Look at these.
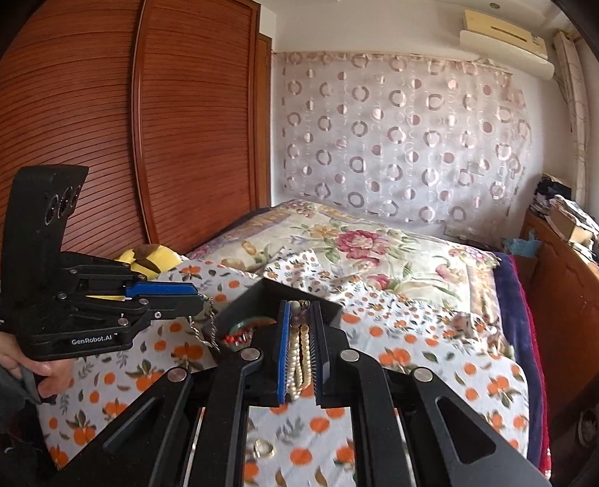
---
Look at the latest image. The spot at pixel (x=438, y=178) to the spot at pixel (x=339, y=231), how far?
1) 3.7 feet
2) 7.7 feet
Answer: 1) 3.7 feet
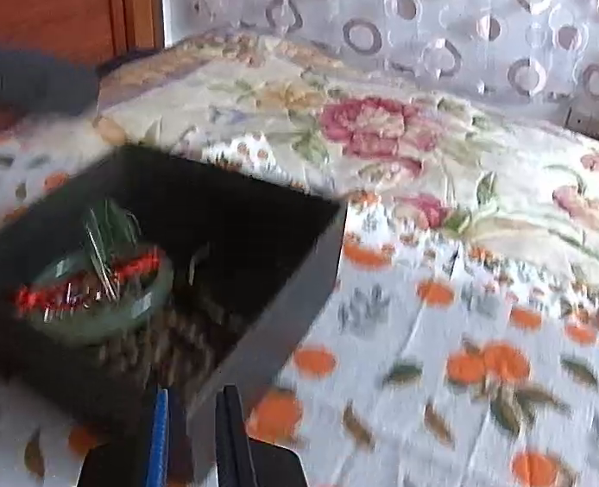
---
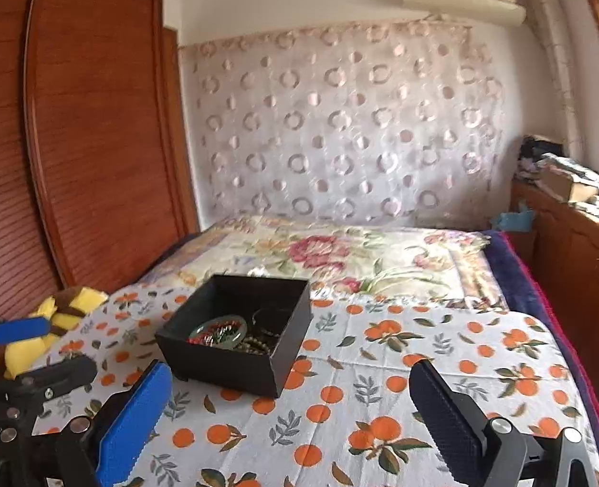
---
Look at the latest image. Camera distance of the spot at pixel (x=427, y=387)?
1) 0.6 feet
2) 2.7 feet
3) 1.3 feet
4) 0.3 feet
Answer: 4) 0.3 feet
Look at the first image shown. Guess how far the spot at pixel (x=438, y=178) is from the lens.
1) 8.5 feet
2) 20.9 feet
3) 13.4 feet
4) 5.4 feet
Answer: 4) 5.4 feet
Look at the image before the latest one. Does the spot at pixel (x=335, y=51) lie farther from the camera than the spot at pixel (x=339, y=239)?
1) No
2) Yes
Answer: 2) Yes
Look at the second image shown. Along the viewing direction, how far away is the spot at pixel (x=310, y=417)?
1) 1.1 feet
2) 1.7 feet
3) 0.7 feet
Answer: 3) 0.7 feet
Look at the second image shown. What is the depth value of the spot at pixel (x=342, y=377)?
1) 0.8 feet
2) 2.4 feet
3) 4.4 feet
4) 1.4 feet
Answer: 1) 0.8 feet
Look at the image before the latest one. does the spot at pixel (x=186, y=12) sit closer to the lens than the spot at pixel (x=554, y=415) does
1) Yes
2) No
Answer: 2) No
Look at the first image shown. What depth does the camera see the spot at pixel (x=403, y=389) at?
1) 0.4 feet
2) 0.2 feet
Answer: 2) 0.2 feet
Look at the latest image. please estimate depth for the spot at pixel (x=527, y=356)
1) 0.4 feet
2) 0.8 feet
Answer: 2) 0.8 feet
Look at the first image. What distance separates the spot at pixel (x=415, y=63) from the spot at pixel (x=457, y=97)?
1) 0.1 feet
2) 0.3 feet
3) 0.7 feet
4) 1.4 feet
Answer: 4) 1.4 feet
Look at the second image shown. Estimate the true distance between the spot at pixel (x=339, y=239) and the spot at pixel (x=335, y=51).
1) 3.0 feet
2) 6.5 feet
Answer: 2) 6.5 feet
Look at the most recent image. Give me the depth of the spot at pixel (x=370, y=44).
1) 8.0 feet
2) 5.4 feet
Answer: 2) 5.4 feet
